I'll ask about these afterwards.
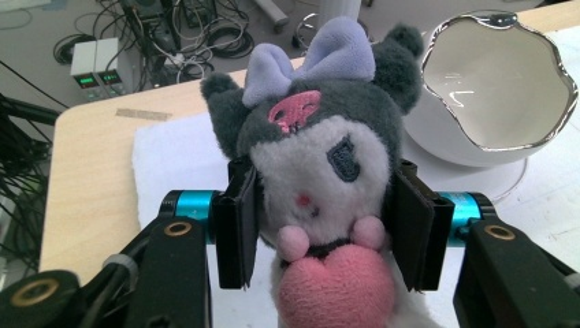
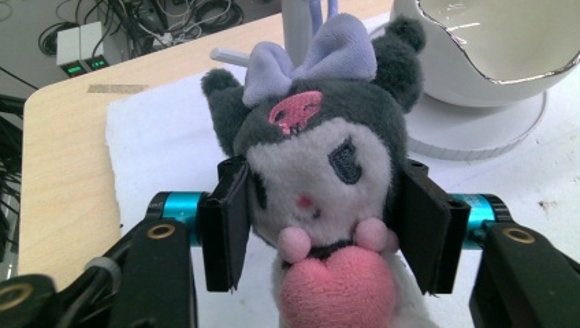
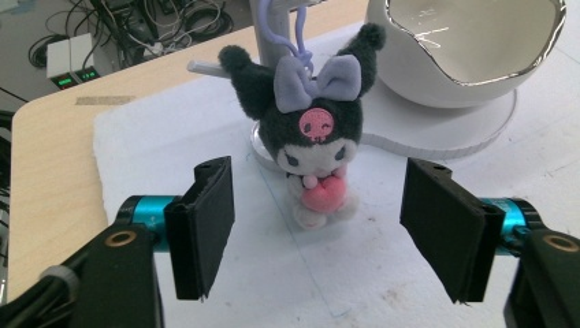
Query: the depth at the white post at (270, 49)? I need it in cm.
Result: 16.3 centimetres.
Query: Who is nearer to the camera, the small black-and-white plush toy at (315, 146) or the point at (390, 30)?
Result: The small black-and-white plush toy at (315, 146).
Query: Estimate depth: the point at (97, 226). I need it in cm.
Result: 25.4 centimetres.
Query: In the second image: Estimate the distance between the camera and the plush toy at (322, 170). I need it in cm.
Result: 8.1 centimetres.
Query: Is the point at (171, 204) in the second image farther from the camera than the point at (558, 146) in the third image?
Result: No.
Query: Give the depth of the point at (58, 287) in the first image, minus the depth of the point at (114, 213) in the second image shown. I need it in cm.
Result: -19.8 centimetres.
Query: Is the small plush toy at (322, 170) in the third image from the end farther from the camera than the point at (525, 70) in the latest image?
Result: No.
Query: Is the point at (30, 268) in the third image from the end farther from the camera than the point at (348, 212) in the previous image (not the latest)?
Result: Yes.
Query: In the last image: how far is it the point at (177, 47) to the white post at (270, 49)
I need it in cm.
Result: 132.2 centimetres.
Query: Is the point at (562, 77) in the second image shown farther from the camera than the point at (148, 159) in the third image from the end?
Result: No.
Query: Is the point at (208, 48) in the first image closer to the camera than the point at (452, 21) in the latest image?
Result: No.
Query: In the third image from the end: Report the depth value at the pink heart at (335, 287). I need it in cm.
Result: 7.2 centimetres.
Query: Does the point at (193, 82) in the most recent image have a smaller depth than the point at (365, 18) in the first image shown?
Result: Yes.
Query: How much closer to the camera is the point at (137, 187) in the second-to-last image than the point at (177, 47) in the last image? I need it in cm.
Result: 106.0 centimetres.
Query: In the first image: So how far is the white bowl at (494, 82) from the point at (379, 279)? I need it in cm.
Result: 29.8 centimetres.
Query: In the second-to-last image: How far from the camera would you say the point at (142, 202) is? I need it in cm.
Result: 23.7 centimetres.
